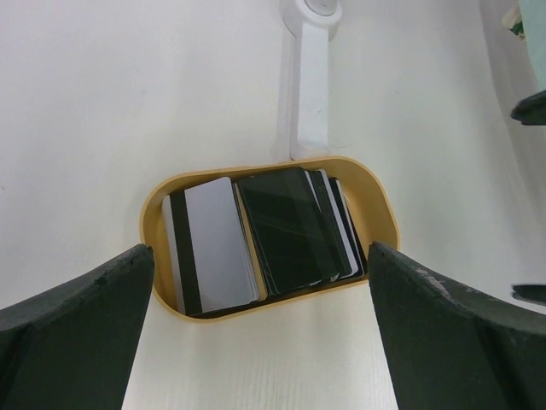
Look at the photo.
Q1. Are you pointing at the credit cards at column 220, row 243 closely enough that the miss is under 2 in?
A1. No

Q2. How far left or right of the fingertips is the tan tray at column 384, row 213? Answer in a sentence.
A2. The side offset from the fingertips to the tan tray at column 384, row 213 works out to 3.9 in right.

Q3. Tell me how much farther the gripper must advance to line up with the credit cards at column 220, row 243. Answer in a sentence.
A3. Along the gripper's pointing direction, the credit cards at column 220, row 243 lie ahead of the fingertips by 2.3 in.

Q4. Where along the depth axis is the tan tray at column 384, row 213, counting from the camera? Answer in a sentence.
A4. The depth at the tan tray at column 384, row 213 is 11.7 in.

